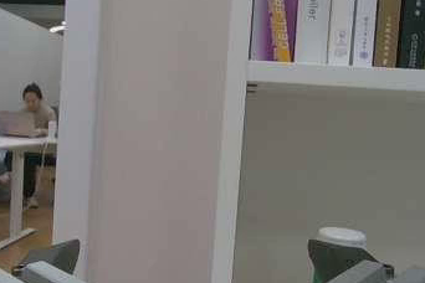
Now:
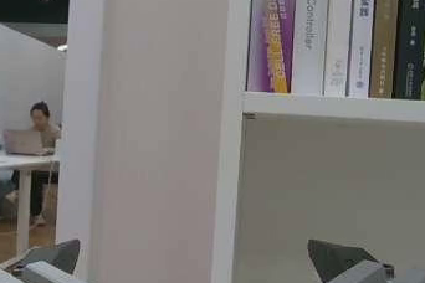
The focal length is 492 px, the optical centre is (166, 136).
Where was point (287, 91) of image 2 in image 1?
[291, 60]
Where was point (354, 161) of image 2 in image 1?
[354, 136]
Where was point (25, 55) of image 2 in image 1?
[17, 36]
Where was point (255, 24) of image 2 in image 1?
out of view
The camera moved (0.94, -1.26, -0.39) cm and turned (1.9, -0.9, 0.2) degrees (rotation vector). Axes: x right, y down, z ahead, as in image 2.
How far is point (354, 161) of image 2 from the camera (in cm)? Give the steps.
Same point in image 1: (354, 136)
Lens distortion: small
With the camera's turn undone = (354, 136) rotated by (-1.9, 0.9, -0.2) degrees = (363, 152)
Disparity in x = 363 - 354 = 9 px, too small to triangulate
Depth by eye ≈ 63.1 cm
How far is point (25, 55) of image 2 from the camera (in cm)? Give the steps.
Same point in image 1: (17, 36)
Lens distortion: small
With the camera's turn undone = (17, 36) rotated by (-1.9, 0.9, -0.2) degrees = (26, 54)
Disparity in x = 26 - 25 = 1 px, too small to triangulate
Depth by eye ≈ 569.1 cm
